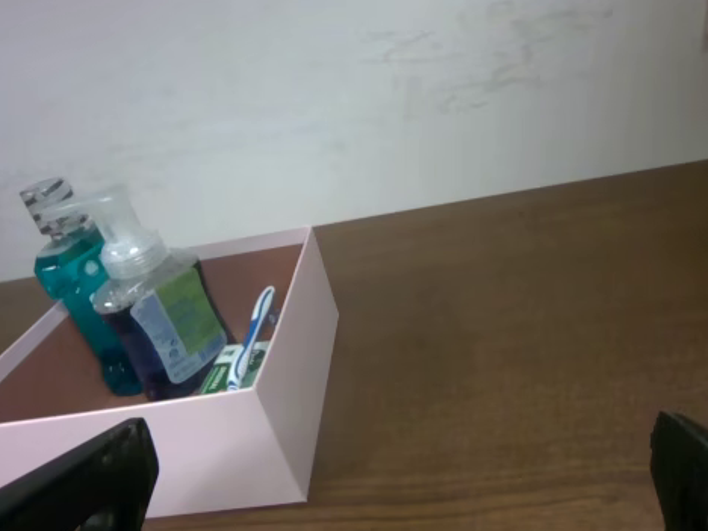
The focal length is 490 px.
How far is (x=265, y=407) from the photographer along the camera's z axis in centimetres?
25.2

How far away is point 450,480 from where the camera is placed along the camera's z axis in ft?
0.902

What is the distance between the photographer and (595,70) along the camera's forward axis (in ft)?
1.759

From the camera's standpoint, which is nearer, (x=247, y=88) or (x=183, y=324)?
(x=183, y=324)

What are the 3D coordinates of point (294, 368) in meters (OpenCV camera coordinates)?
(-0.036, 0.063, 0.306)

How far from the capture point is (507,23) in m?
0.524

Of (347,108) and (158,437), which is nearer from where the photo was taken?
(158,437)

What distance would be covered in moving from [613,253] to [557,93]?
223 mm

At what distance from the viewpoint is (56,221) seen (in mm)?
369

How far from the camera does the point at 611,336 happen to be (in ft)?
1.120

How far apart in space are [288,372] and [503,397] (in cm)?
14.1

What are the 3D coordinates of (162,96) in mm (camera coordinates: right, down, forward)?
(-225, -200, 596)

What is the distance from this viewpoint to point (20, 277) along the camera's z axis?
734mm

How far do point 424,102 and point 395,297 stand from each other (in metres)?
0.255

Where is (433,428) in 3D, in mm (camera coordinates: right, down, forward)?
(51, 104, 310)

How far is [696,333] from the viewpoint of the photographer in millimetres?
324

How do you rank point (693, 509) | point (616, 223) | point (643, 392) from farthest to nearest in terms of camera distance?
point (616, 223)
point (643, 392)
point (693, 509)

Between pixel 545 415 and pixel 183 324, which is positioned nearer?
pixel 545 415

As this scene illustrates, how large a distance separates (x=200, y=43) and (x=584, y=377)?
0.523 meters

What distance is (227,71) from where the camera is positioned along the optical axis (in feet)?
1.890

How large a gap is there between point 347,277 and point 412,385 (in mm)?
181

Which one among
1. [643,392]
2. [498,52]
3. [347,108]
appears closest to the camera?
[643,392]

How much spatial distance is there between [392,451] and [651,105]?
0.506 metres
